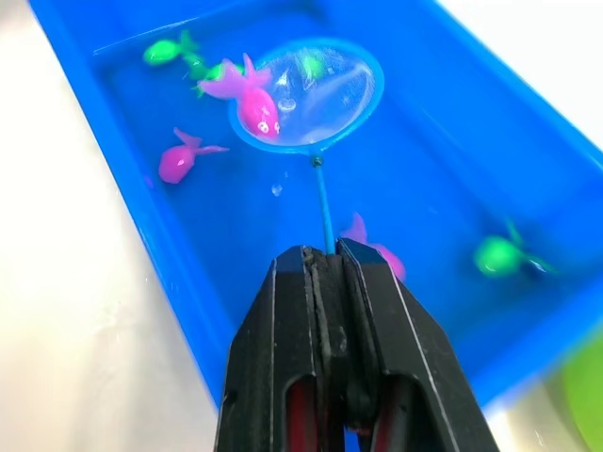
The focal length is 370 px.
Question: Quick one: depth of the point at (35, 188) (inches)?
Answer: 8.4 inches.

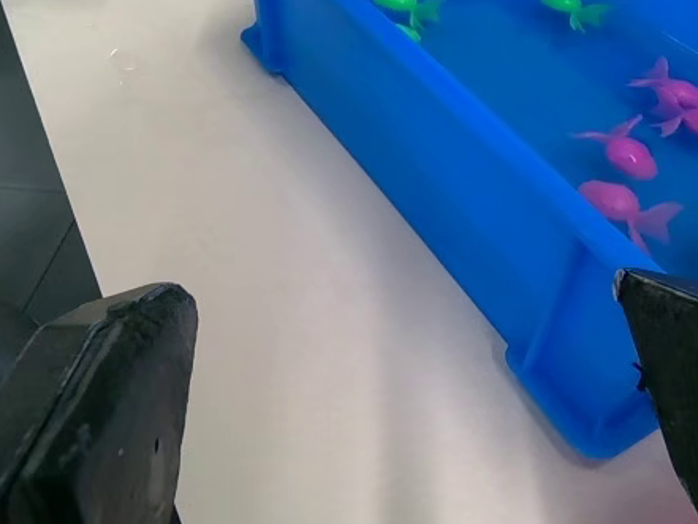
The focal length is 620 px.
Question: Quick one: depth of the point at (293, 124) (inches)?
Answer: 12.7 inches.

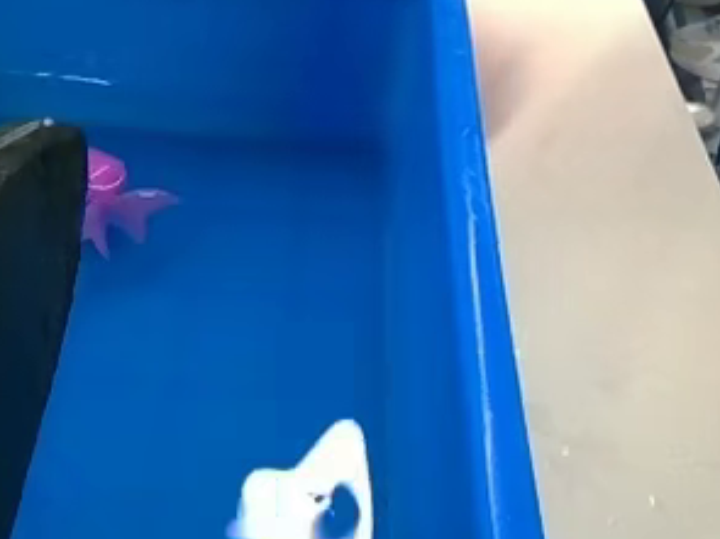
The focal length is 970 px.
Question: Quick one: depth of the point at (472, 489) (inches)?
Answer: 6.1 inches.

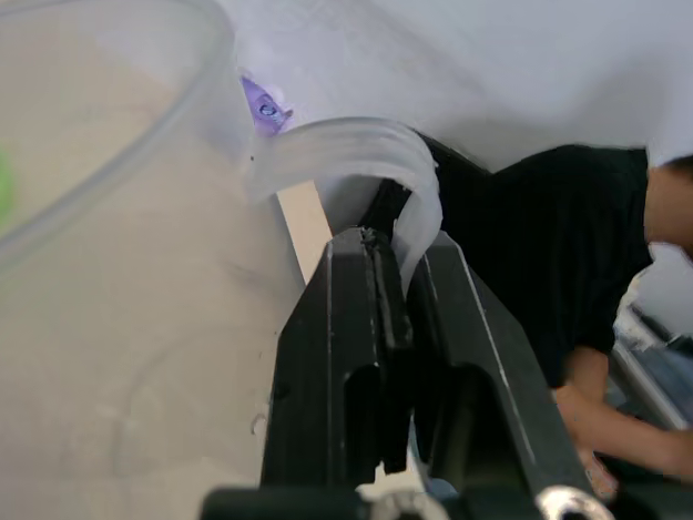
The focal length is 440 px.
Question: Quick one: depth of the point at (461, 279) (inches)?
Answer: 2.6 inches.

